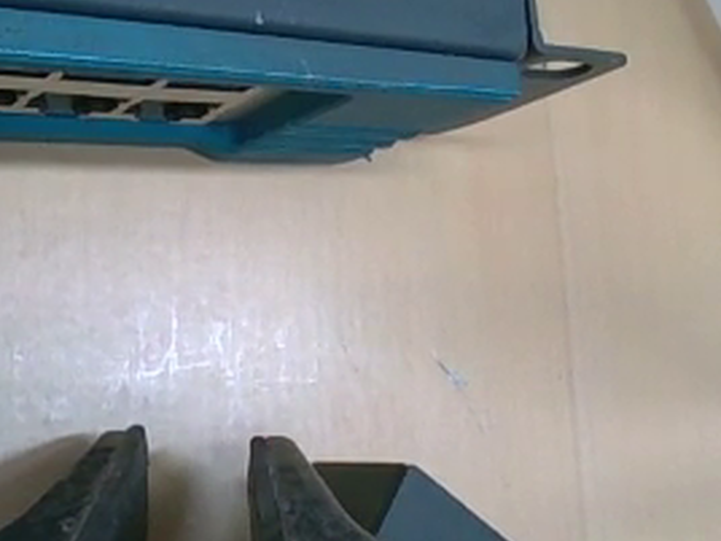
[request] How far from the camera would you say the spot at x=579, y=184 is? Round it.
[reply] The camera is 21 cm from the spot at x=579, y=184.
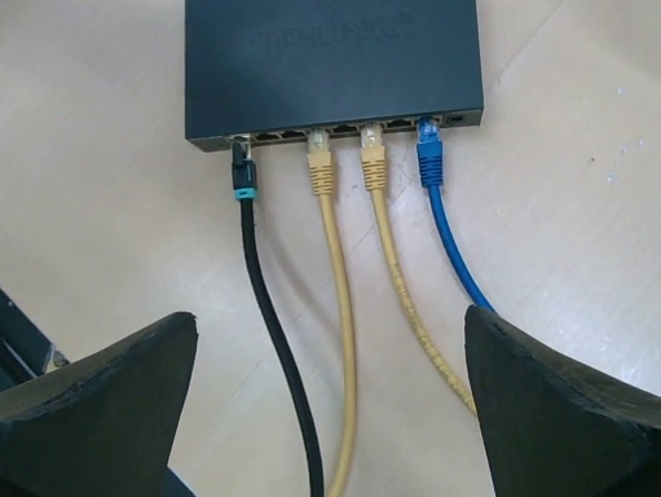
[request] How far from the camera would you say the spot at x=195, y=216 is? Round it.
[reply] The camera is 30 cm from the spot at x=195, y=216.
